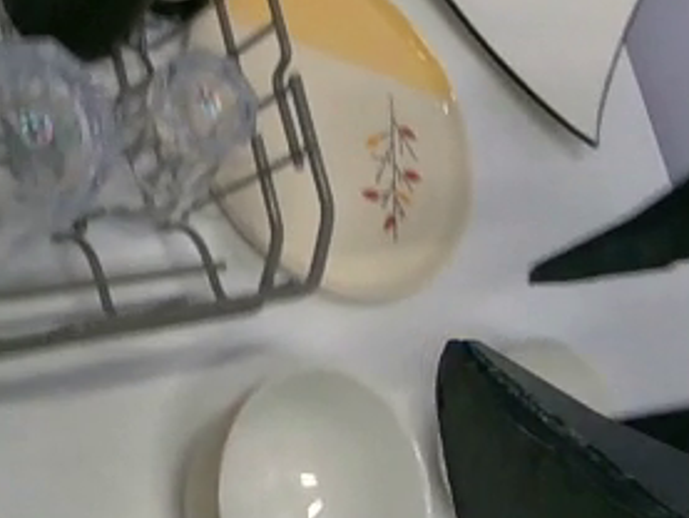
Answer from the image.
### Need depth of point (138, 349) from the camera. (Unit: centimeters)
44.3

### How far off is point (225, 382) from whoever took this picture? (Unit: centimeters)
47.1

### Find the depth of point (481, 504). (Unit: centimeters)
13.3

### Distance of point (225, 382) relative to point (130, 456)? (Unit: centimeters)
6.4

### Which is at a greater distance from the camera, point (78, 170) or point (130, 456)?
point (130, 456)

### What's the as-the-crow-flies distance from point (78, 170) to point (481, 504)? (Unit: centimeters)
24.1

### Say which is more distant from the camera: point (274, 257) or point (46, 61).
point (274, 257)

